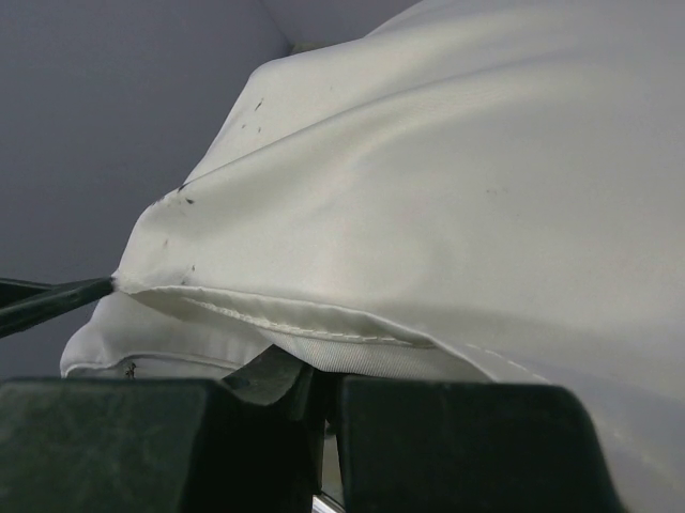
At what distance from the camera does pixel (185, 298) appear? 0.131 metres
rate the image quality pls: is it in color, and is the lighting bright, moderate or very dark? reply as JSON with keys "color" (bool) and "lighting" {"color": true, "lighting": "moderate"}
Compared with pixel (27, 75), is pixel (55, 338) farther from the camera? yes
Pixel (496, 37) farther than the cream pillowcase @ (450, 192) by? 0.029 metres
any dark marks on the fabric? Yes, there are a few small dark marks on its left side.
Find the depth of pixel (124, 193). 0.685 metres
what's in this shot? A close-up of white or cream fabric with a stitched hem, its left edge at the tip of a dark tool, with dark gripper parts along the bottom and a grey surface behind.
